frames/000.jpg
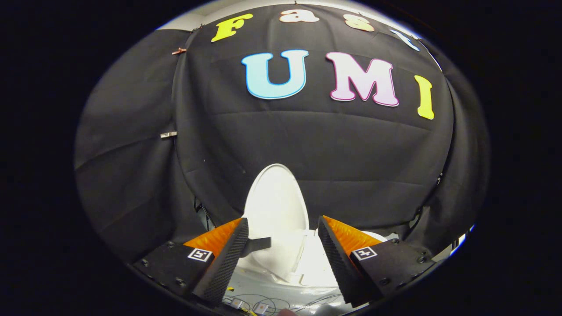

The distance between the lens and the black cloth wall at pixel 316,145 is sixty-eight centimetres.
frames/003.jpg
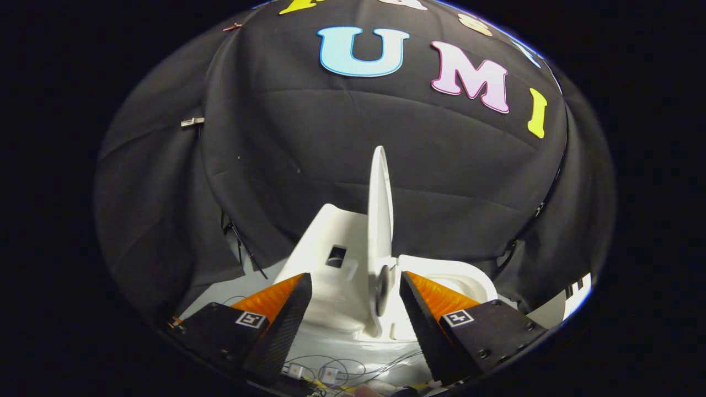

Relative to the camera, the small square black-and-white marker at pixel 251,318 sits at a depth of six centimetres.
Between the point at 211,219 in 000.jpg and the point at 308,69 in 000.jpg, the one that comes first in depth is the point at 308,69 in 000.jpg.
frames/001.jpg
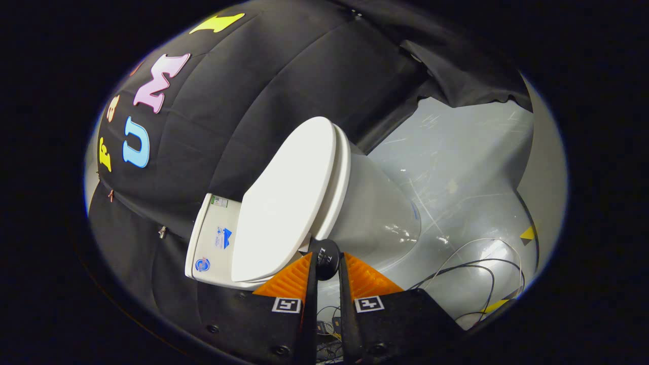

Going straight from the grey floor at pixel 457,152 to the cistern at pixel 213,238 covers ninety-two centimetres.
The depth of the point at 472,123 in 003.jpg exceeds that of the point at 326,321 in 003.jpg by twenty-eight centimetres.
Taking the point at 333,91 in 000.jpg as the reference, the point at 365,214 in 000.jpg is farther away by twenty-three centimetres.
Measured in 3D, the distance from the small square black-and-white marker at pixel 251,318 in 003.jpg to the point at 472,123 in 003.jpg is eighty centimetres.
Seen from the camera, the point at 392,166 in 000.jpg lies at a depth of sixty-four centimetres.
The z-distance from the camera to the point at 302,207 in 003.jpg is seventy-eight centimetres.
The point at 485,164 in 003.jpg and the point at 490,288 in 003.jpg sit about fifty-eight centimetres from each other.
